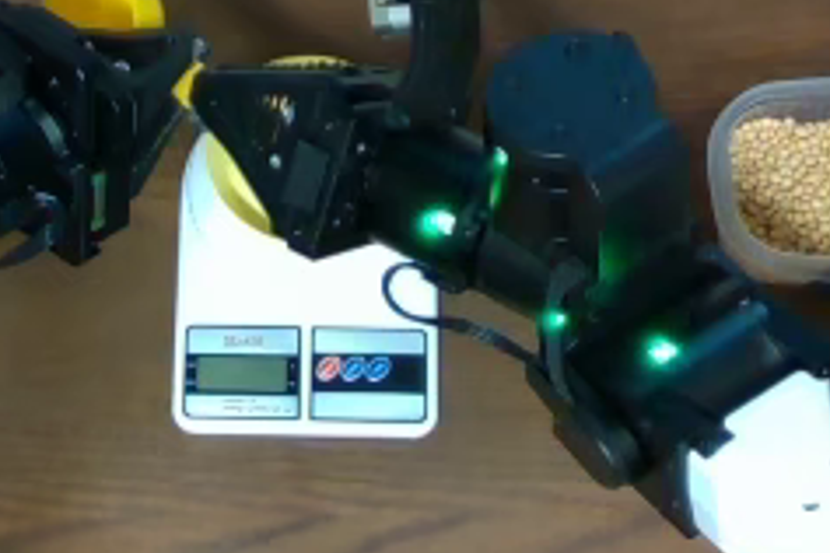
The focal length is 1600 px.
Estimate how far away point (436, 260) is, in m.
0.633
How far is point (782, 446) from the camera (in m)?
0.523
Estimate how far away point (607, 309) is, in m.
0.579
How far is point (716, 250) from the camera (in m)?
0.594
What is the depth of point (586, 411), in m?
0.570
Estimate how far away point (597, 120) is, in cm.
53.6
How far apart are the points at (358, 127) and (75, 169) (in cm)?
11.6
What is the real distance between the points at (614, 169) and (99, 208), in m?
0.227
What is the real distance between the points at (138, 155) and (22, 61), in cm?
6.6
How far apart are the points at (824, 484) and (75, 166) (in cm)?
30.7
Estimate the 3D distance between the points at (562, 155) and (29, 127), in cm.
21.2
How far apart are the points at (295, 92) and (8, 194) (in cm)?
12.6
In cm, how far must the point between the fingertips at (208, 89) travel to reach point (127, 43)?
4.2
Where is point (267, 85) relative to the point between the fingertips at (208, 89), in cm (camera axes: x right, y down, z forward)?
2.5, 0.4, -3.7
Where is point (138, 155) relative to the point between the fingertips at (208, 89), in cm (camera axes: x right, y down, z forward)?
-2.9, 3.3, -3.7
